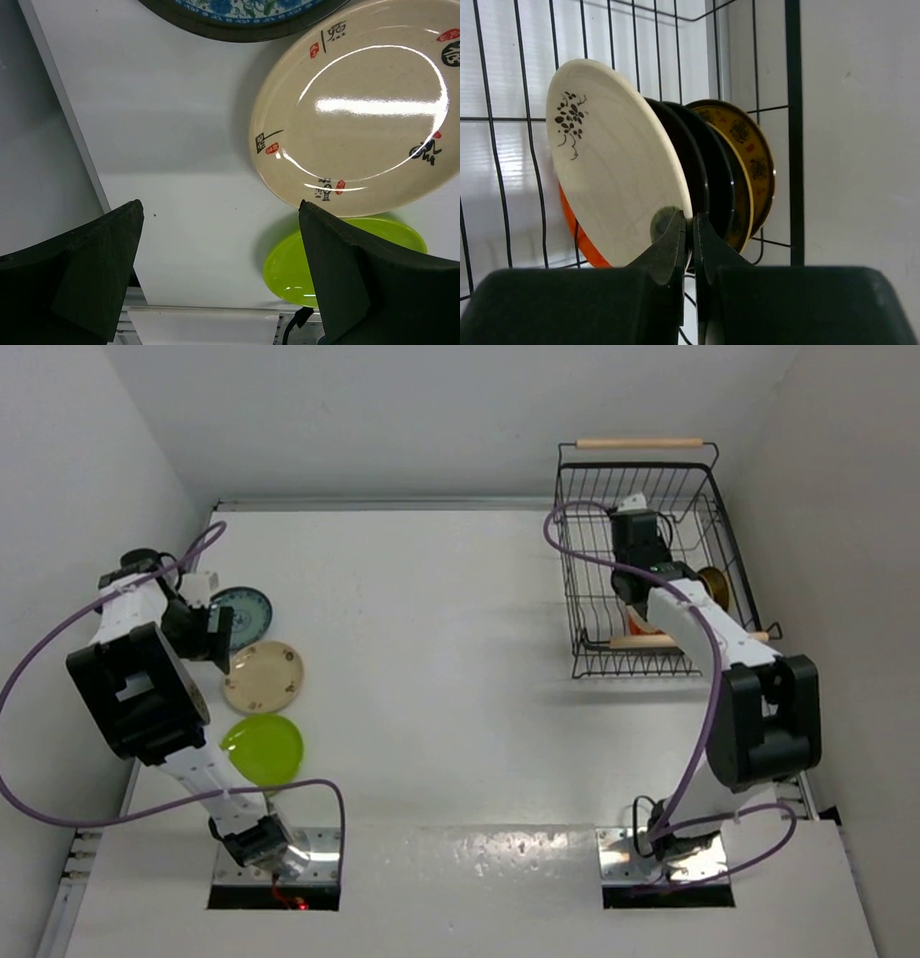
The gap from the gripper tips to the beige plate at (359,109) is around 111 mm.
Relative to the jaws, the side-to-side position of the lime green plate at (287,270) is 64 mm to the right.
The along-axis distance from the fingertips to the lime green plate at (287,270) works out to 27 mm.
